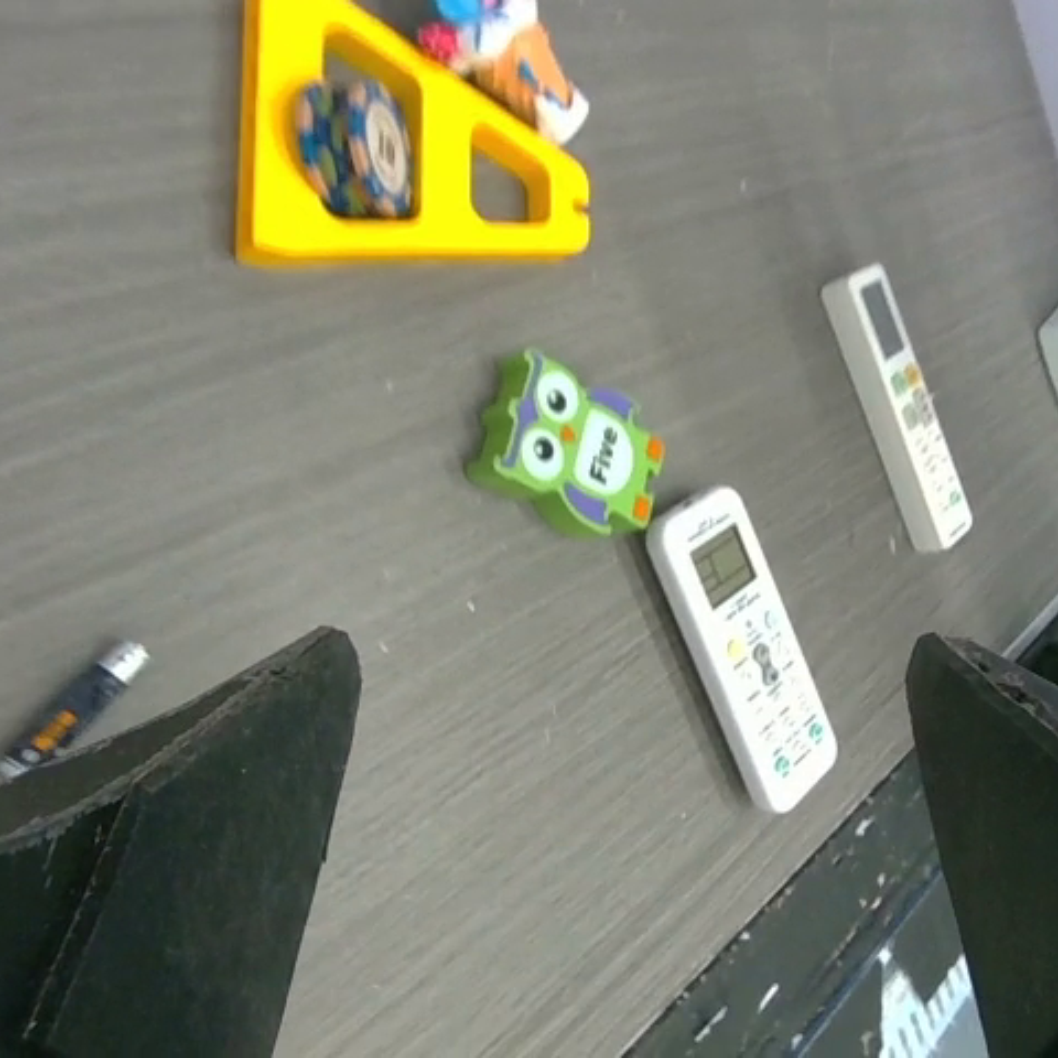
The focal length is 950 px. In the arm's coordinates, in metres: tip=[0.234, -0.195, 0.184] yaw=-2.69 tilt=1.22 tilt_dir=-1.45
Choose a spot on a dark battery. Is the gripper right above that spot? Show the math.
Dark battery: pixel (84, 699)
Spot straight below the gripper: (261, 691)
Error right in the picture ≈ -0.046 m
Error up in the picture ≈ -0.004 m
Picture right, in the arm's axes = (cos(yaw), sin(yaw)) = (cos(-2.69), sin(-2.69)) = (-0.900, -0.436)
Picture up, in the arm's axes = (-sin(yaw), cos(yaw)) = (0.436, -0.900)
Move = error right × picture right + error up × picture up = -0.046 × (-0.900, -0.436) + (-0.004) × (0.436, -0.900) = (0.040, 0.024) m
New position = tip + move = (0.234, -0.195) + (0.040, 0.024) = (0.274, -0.171) m
Distance to move = √(0.040² + 0.024²) = 0.047 m
Lined up (within 0.02 m)? 0.047 ≥ 0.02, so no
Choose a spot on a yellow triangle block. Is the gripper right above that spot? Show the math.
Yellow triangle block: pixel (292, 232)
Spot straight below the gripper: (261, 691)
Error right in the picture ≈ -0.011 m (measured in the arm's xy plane; from this camera angle, the point appears right of the landing spot)
Error up in the picture ≈ 0.134 m
Picture right, in the arm's axes = (cos(yaw), sin(yaw)) = (cos(-2.69), sin(-2.69)) = (-0.900, -0.436)
Picture up, in the arm's axes = (-sin(yaw), cos(yaw)) = (0.436, -0.900)
Move = error right × picture right + error up × picture up = -0.011 × (-0.900, -0.436) + 0.134 × (0.436, -0.900) = (0.068, -0.116) m
New position = tip + move = (0.234, -0.195) + (0.068, -0.116) = (0.302, -0.311) m
Distance to move = √(0.068² + (-0.116)²) = 0.134 m
Lined up (within 0.02 m)? 0.134 ≥ 0.02, so no
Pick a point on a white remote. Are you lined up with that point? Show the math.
White remote: pixel (702, 538)
Spot straight below the gripper: (261, 691)
Error right in the picture ≈ 0.156 m
Error up in the picture ≈ 0.063 m
Picture right, in the arm's axes = (cos(yaw), sin(yaw)) = (cos(-2.69), sin(-2.69)) = (-0.900, -0.436)
Picture up, in the arm's axes = (-sin(yaw), cos(yaw)) = (0.436, -0.900)
Move = error right × picture right + error up × picture up = 0.156 × (-0.900, -0.436) + 0.063 × (0.436, -0.900) = (-0.113, -0.125) m
New position = tip + move = (0.234, -0.195) + (-0.113, -0.125) = (0.121, -0.320) m
Distance to move = √((-0.113)² + (-0.125)²) = 0.169 m
Lined up (within 0.02 m)? 0.169 ≥ 0.02, so no
